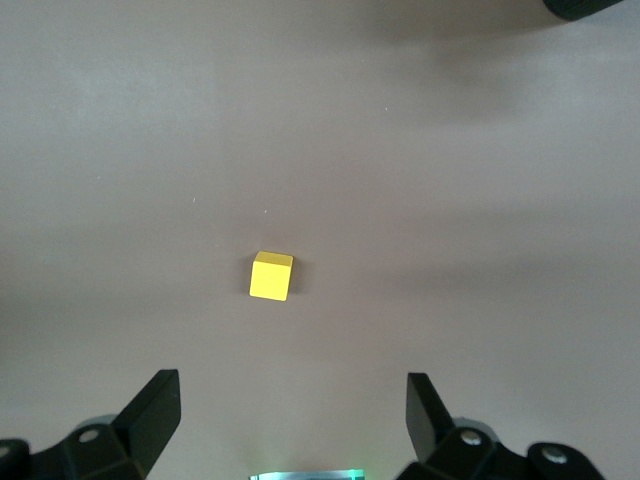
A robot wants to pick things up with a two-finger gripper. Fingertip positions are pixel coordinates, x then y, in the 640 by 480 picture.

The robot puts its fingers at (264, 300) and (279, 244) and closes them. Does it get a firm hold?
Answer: Yes

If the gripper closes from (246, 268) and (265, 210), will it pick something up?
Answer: No

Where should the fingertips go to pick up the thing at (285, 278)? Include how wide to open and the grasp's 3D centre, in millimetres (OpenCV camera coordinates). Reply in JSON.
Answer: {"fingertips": [[247, 269], [297, 277]], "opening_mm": 69, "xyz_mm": [-68, 43, 528]}

